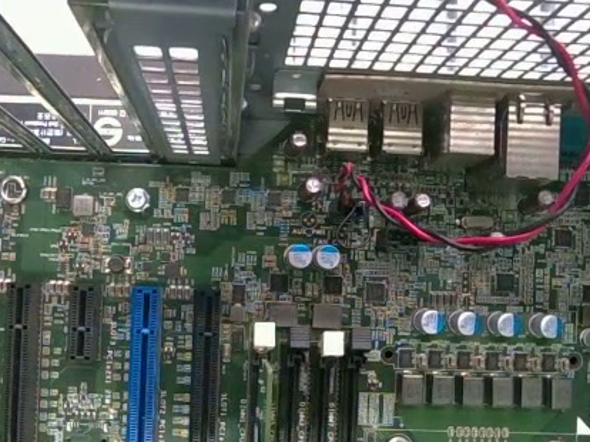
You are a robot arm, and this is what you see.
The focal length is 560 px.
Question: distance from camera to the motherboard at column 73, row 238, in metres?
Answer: 0.186 m

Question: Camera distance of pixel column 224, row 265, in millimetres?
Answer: 191 mm

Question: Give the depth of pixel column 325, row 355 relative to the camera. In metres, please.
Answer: 0.173 m

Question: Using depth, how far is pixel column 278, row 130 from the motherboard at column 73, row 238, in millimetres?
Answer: 79 mm

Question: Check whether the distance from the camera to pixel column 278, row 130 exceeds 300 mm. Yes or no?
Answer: no

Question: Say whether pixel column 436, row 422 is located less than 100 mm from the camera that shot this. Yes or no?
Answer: no

